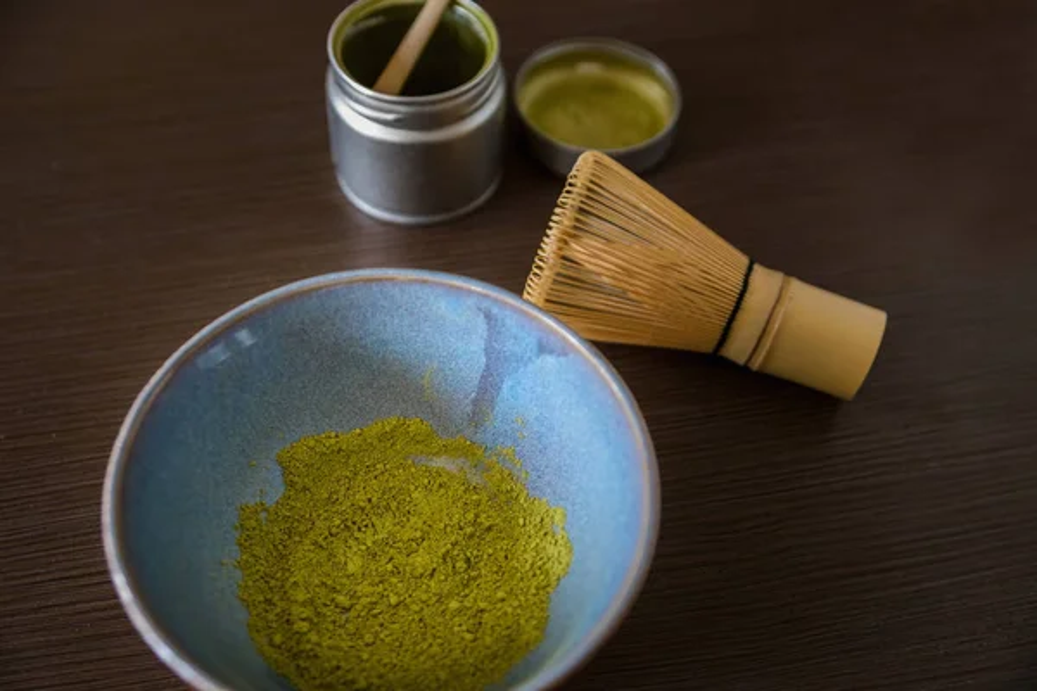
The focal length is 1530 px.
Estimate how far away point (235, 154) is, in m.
0.517
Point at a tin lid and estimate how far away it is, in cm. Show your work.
Pixel: (597, 102)
Edges: (514, 94), (680, 113)
Apparent size = √((680 − 514)² + (113 − 94)²) = 167 px
Real size ≈ 5.8 cm
Distance = focal length × real size ÷ apparent size = 1530 × 5.8 ÷ 167 = 53.1 cm
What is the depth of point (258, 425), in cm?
42.6
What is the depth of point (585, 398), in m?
0.408
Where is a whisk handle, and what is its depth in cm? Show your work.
Pixel: (804, 334)
Edges: (738, 313), (875, 356)
Apparent size = √((875 − 738)² + (356 − 313)²) = 144 px
Real size ≈ 4.3 cm
Distance = focal length × real size ÷ apparent size = 1530 × 4.3 ÷ 144 = 45.7 cm
